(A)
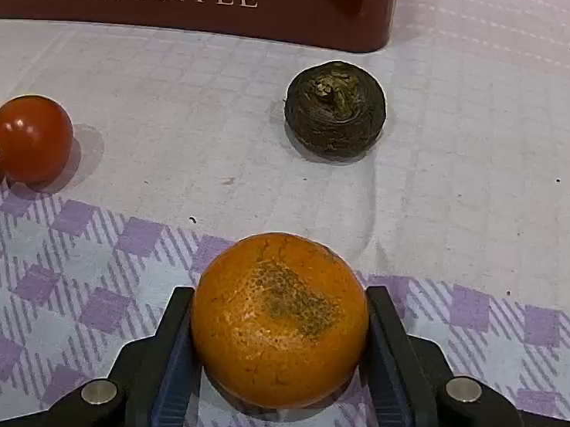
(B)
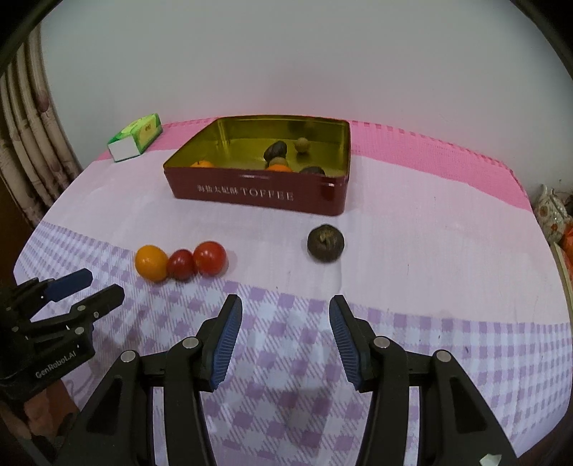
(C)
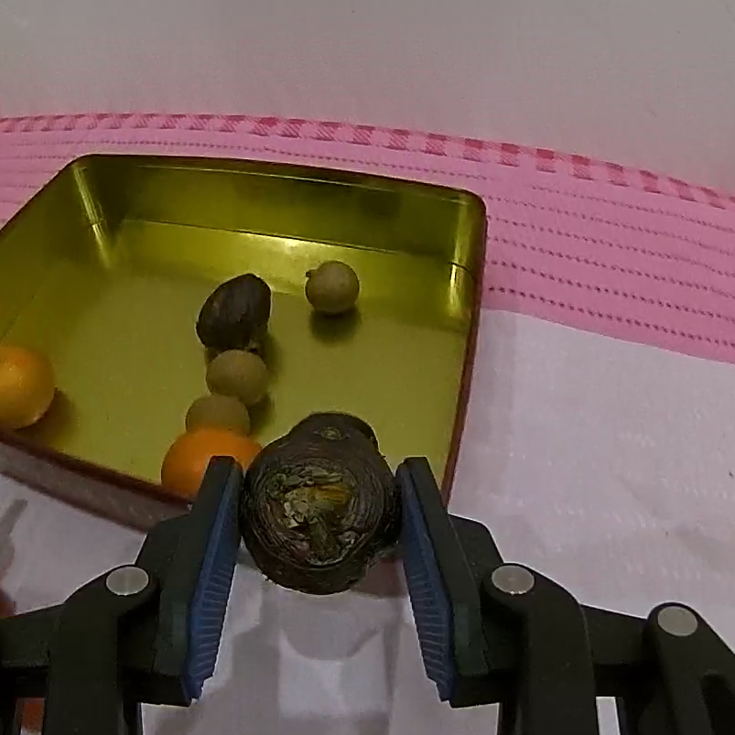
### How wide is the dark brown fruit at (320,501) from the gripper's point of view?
3.3 cm

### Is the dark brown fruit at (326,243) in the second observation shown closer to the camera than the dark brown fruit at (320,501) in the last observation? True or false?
false

